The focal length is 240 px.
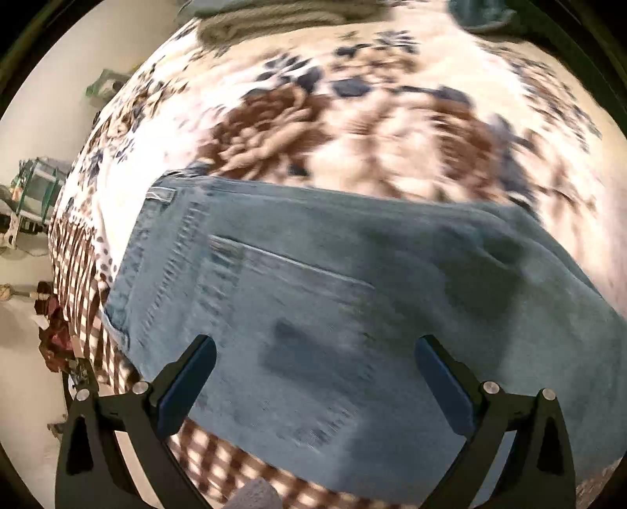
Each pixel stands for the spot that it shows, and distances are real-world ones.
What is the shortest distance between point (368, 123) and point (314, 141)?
52 mm

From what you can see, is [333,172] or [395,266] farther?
[333,172]

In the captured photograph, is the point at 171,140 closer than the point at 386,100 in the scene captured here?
No

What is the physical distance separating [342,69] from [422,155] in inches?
6.01

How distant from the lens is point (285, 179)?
0.19 m

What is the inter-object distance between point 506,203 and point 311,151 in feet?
0.57

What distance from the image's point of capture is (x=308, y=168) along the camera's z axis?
188 mm

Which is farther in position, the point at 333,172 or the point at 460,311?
the point at 333,172

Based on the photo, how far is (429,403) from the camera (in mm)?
119

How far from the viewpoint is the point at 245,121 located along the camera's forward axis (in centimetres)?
21.8

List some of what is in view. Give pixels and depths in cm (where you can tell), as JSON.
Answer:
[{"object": "blue denim pants", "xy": [352, 313]}, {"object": "floral bedspread", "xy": [352, 117], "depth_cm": 19.0}]

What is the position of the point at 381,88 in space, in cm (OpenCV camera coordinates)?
(6.8, -18.3, 19.2)

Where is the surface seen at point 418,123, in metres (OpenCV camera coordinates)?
(0.093, -0.129, 0.176)

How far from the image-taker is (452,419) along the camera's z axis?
6.4cm

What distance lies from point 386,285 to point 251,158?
16.5 cm

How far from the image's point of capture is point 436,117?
17.4 centimetres

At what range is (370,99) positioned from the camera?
191 mm

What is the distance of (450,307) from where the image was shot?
0.13 m
